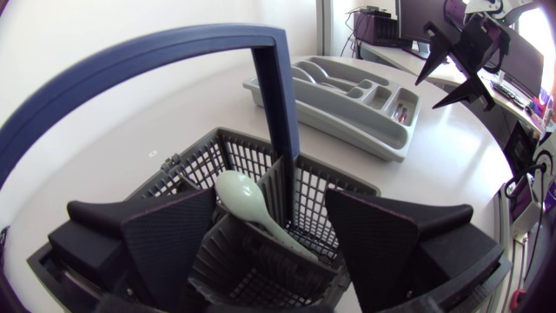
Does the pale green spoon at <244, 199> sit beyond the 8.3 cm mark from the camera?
yes
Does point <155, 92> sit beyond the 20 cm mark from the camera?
yes
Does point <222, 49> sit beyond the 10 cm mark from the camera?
no
